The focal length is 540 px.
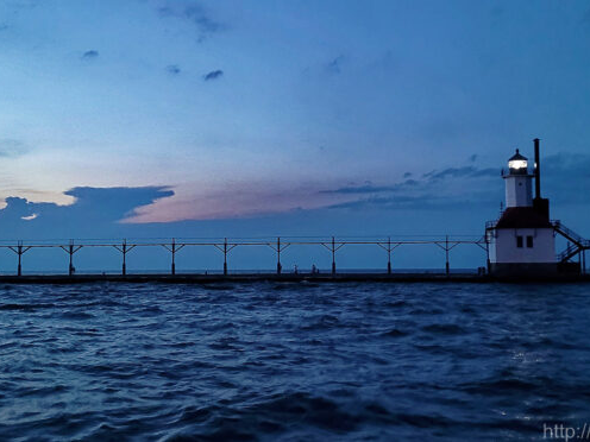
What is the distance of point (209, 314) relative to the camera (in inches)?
1229

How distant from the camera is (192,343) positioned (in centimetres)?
1998

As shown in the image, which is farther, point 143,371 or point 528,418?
point 143,371

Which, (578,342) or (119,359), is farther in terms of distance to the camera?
(578,342)

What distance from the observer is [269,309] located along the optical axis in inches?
1341

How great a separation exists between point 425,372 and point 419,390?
7.24 ft

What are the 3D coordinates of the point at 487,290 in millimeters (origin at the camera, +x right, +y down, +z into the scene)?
(17993, 6541, 50814)

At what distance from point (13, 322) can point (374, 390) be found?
72.9 feet

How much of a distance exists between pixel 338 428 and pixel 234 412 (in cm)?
218

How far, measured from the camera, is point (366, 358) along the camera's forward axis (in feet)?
55.4

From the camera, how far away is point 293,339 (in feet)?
69.6

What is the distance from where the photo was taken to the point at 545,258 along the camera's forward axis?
187 ft

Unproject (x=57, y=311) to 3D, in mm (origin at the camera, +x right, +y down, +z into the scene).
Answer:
(-14826, 5692, 33111)

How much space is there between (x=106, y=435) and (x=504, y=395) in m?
8.57

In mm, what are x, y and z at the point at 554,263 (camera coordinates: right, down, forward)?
(27194, 4439, 56940)

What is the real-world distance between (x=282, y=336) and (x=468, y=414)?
11.9 meters

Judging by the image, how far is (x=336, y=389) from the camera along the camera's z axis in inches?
496

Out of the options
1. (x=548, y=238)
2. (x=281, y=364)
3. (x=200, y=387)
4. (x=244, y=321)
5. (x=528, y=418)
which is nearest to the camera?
(x=528, y=418)

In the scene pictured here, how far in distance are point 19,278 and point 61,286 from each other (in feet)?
35.7

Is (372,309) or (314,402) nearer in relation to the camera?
(314,402)

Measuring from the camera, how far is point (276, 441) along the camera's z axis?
9244 mm

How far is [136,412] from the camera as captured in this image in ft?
35.4

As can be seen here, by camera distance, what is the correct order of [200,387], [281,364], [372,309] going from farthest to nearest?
[372,309], [281,364], [200,387]
